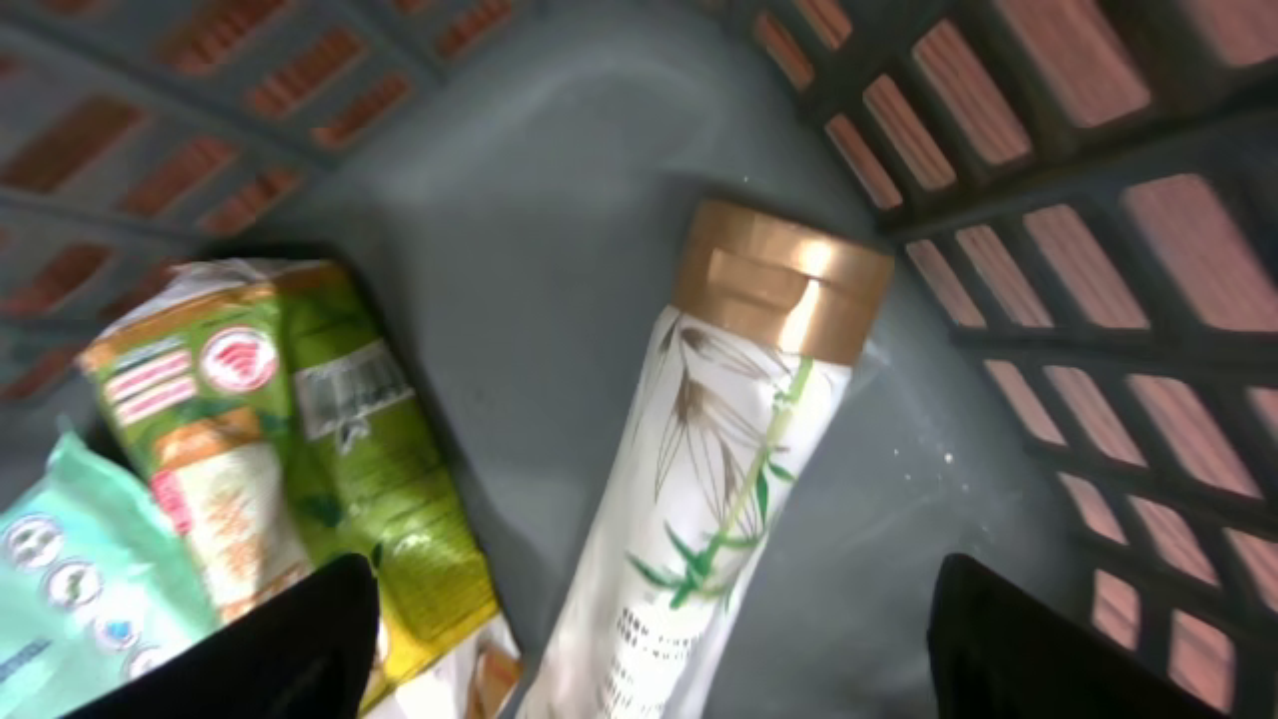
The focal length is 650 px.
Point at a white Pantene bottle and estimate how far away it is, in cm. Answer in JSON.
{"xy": [761, 332], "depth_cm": 13.5}
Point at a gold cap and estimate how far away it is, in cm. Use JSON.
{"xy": [787, 286], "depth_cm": 13.3}
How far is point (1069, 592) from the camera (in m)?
0.18
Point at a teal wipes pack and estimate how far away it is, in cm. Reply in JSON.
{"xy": [104, 600], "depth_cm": 17.6}
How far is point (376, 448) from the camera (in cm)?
17.4
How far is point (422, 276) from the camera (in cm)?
18.6
